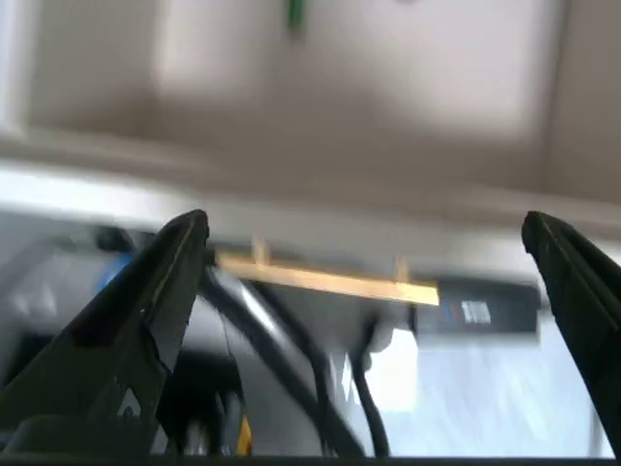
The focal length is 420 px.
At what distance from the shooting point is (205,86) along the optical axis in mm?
361

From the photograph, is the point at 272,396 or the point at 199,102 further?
the point at 272,396

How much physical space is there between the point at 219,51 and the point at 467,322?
558 mm

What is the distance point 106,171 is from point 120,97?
12.8 centimetres

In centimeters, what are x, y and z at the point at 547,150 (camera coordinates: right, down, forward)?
(18.8, -6.5, 32.2)

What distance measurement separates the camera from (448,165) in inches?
13.38

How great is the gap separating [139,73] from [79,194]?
0.170m

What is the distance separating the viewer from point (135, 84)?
0.331m

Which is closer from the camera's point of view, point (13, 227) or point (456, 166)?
point (456, 166)

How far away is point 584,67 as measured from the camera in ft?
0.918

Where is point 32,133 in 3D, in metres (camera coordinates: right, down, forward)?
(-0.148, -0.053, 0.235)

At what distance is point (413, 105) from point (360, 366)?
521mm

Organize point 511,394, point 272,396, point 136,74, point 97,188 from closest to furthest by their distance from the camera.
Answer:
point 97,188
point 136,74
point 272,396
point 511,394

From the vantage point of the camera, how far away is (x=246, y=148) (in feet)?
1.179

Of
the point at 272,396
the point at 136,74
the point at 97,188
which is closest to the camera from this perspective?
the point at 97,188

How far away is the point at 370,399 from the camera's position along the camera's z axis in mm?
743

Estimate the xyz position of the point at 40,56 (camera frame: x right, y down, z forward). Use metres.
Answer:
(-0.144, -0.094, 0.234)

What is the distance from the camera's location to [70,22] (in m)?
0.253

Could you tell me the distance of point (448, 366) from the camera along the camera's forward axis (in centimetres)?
72.6

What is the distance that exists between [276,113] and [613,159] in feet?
0.811

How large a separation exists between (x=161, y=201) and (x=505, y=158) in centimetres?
26.8

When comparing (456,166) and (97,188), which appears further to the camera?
(456,166)

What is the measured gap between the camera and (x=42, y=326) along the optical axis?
0.519 m
